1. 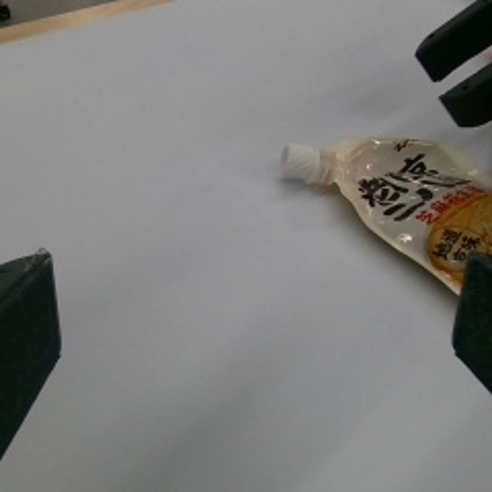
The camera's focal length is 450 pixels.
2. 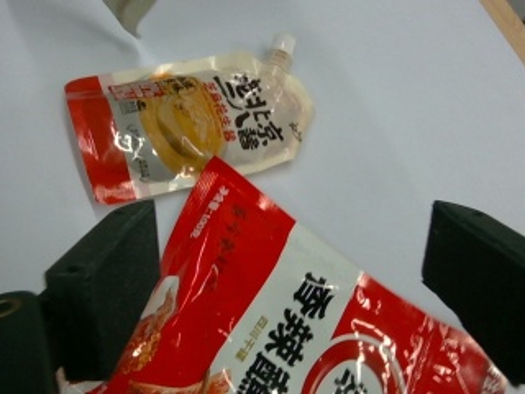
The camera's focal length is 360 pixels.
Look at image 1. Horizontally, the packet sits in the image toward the right.
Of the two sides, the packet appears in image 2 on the left.
